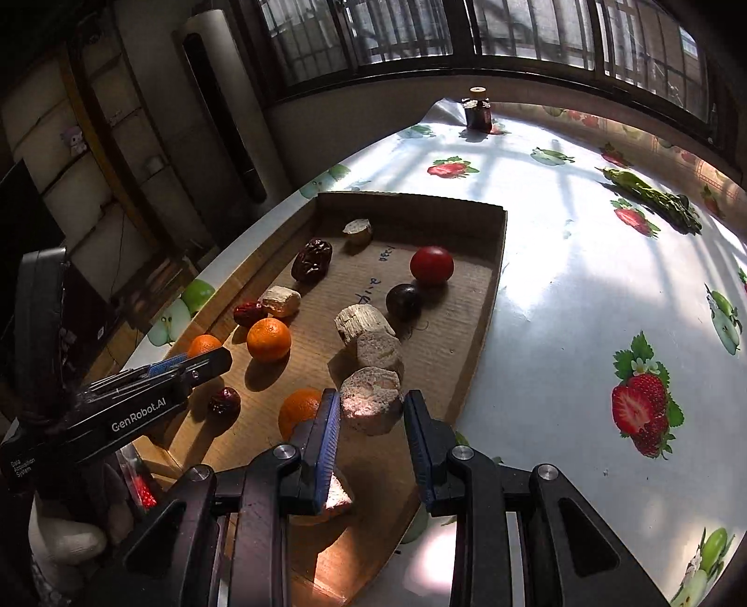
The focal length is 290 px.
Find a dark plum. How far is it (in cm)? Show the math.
Position in the image: (404, 301)
Edge pixels: (396, 285), (413, 320)
Apparent size = sqrt((413 - 396)^2 + (320 - 285)^2) = 39 px
Real size: about 2.6 cm
Distance = focal length * real size / apparent size = 290 * 2.6 / 39 = 19.3 cm
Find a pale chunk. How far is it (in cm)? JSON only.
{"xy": [371, 397], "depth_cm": 11.7}
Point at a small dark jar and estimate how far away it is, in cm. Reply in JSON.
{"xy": [477, 112], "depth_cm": 42.6}
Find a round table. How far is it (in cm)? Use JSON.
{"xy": [583, 290], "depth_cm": 18.0}
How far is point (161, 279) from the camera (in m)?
0.94
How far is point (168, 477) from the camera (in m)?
0.13
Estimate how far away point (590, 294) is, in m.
0.17
